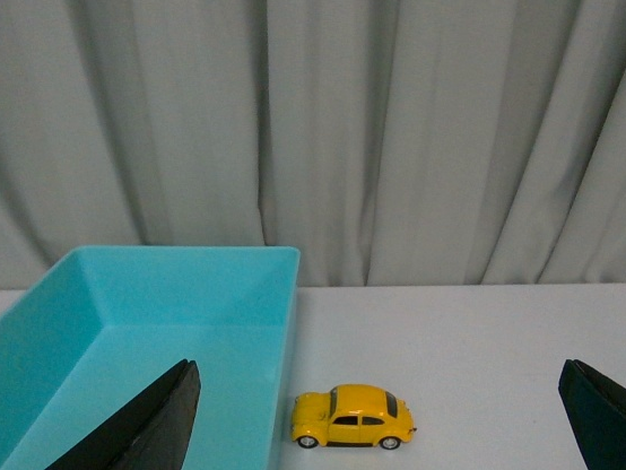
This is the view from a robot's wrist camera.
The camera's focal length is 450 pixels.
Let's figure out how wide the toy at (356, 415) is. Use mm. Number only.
50

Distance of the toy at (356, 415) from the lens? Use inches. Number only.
14.6

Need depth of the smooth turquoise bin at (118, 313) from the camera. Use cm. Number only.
51.2

